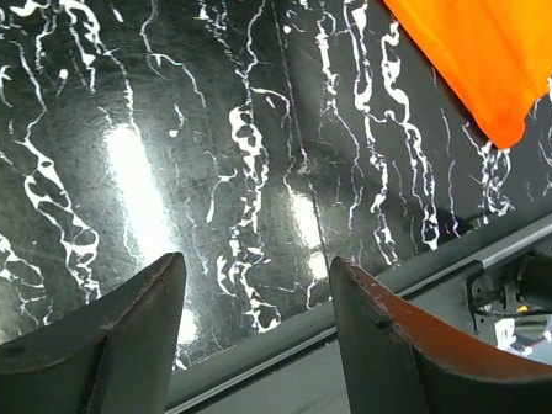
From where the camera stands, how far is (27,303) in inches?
13.68

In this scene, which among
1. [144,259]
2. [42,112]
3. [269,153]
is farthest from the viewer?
[269,153]

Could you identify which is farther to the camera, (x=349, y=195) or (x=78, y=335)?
(x=349, y=195)

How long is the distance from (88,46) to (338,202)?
0.258 metres

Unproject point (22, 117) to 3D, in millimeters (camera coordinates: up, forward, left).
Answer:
(63, 329, 177)

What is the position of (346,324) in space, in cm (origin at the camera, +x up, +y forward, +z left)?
(-3.1, 12.7, -1.9)

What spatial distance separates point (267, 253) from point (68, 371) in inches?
14.76

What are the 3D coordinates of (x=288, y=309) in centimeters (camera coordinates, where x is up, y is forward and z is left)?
(-9.7, 45.7, -1.2)

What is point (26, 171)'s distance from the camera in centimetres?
33.5

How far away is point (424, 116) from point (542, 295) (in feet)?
0.843

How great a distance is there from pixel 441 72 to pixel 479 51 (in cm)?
6.1

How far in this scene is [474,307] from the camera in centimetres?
56.9

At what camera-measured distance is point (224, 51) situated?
1.286 ft

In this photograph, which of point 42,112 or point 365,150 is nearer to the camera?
point 42,112

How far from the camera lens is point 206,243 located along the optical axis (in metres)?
0.408

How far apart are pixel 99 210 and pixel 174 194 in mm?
60

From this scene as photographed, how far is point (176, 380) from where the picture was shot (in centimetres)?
41.3

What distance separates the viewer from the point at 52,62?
1.093 ft

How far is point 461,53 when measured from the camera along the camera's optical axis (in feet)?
1.670

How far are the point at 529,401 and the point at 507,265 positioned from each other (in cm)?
59.8

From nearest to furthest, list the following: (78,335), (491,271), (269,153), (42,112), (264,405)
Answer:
(78,335) < (42,112) < (269,153) < (264,405) < (491,271)

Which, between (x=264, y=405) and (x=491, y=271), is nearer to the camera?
(x=264, y=405)

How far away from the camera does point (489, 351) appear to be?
0.261 feet
